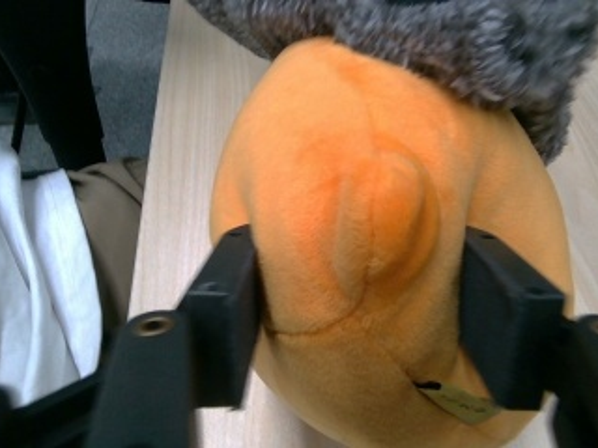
<question>Find the difference in distance from the camera, the point at (148, 43) versus the point at (337, 350). Use millimeters. Tell me briefly.</question>
<answer>1282 mm, approximately.</answer>
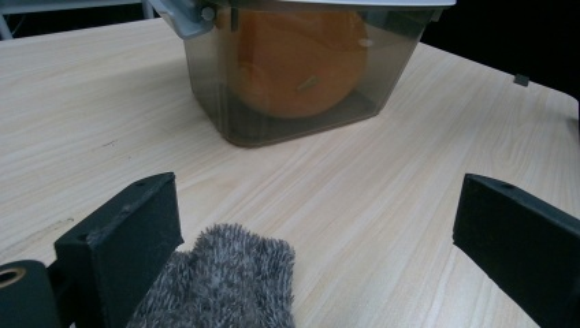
<question>Find the difference in distance from the camera, the point at (350, 15) versus the point at (207, 275). Use millimeters. Tell me briefly.</question>
<answer>81 mm, approximately.</answer>
